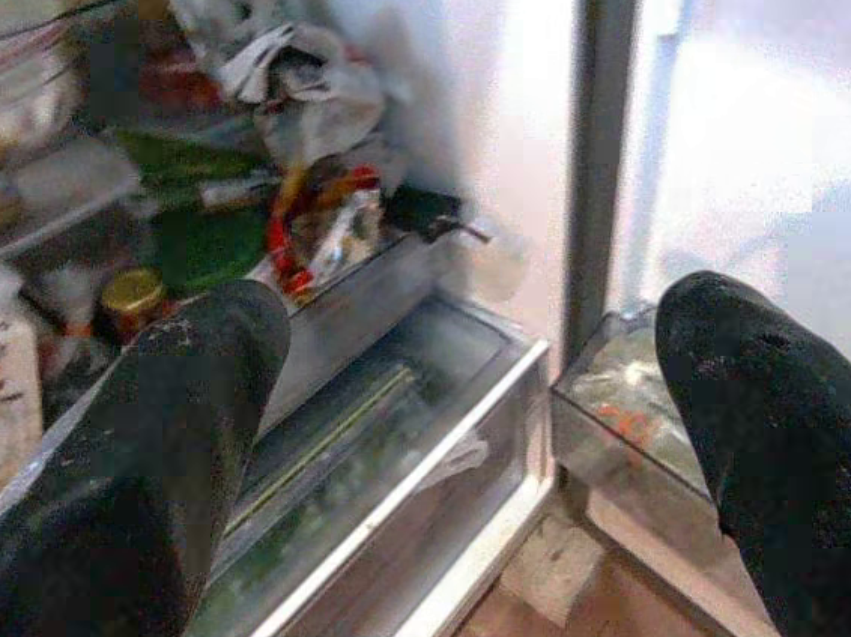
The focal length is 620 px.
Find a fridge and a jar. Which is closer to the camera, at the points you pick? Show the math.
Fridge: at (465, 374), depth ≈ 60.2 cm
Jar: at (134, 295), depth ≈ 41.9 cm
Depths: 41.9 < 60.2
Answer: jar
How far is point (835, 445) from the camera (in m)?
0.06
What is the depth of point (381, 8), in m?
0.49
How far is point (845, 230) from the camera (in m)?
0.35
